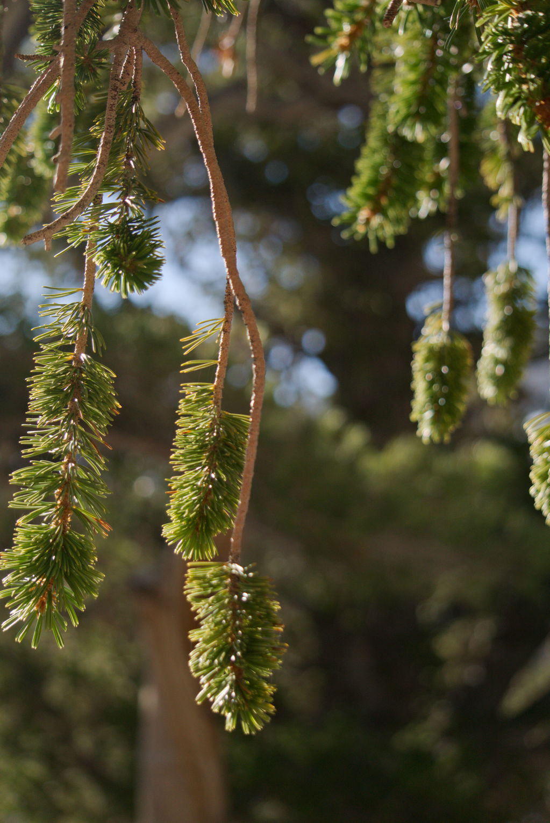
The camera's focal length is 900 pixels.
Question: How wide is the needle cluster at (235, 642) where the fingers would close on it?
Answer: 4.6 cm

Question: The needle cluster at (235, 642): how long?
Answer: 9.0 cm

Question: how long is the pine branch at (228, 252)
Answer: 27.3 cm

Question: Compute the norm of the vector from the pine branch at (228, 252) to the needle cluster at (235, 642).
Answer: 20.1 cm

